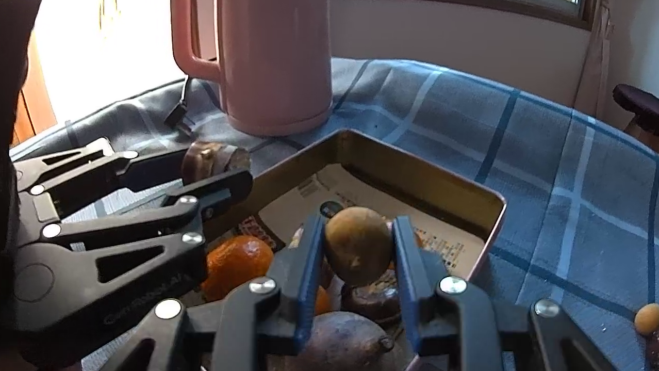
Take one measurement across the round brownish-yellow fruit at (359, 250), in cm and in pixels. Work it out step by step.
True size ≈ 3.0 cm
Opposite edges: (355, 206), (363, 286)
Apparent size = √((363 - 355)² + (286 - 206)²) = 80 px
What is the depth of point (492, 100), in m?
0.348
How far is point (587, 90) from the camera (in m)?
1.854
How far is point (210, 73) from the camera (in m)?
0.339
